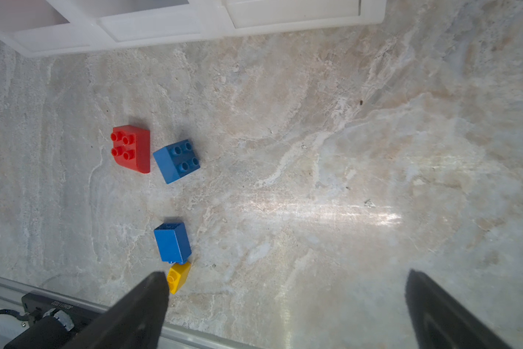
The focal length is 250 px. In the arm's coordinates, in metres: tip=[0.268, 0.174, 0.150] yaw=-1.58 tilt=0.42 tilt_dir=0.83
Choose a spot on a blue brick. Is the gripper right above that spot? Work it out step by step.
Blue brick: at (177, 160)
Going straight down, the gripper lands at: (334, 174)
Gap right in the picture: about -0.148 m
Gap up in the picture: about 0.007 m
Picture right, in the arm's axes = (cos(yaw), sin(yaw)) = (cos(-1.58), sin(-1.58)) = (-0.009, -1.000)
Picture up, in the arm's axes = (-sin(yaw), cos(yaw)) = (1.000, -0.009)
Move = gap right * picture right + gap up * picture up = -0.148 * (-0.009, -1.000) + 0.007 * (1.000, -0.009) = (0.008, 0.148) m
Target = tip + move = (0.268, 0.174) + (0.008, 0.148) = (0.276, 0.322) m
Length of the move = sqrt(0.008^2 + 0.148^2) = 0.148 m
Lined up (within 0.02 m)? 0.148 >= 0.02, so no
